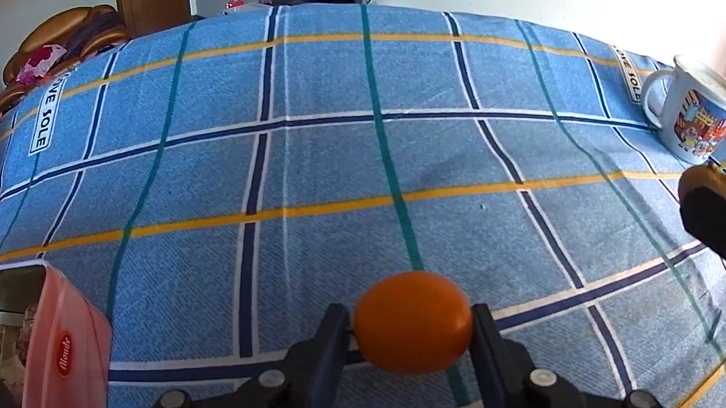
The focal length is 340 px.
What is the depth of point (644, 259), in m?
0.171
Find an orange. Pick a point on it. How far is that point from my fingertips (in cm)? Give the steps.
Where the fingertips would meet: at (406, 315), depth ≈ 13.1 cm
Orange: at (412, 324), depth ≈ 10.1 cm
Forward = object depth - fingertip depth = 10.1 - 13.1 = -3.0 cm
Right of the fingertips ≈ 0.2 cm
Down from the fingertips ≈ -0.5 cm
Total distance = √(forward² + right² + down²) = √((-3.0)² + 0.2² + (-0.5)²) = 3.0 cm
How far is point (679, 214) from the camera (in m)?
0.207
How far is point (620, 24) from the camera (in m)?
0.781
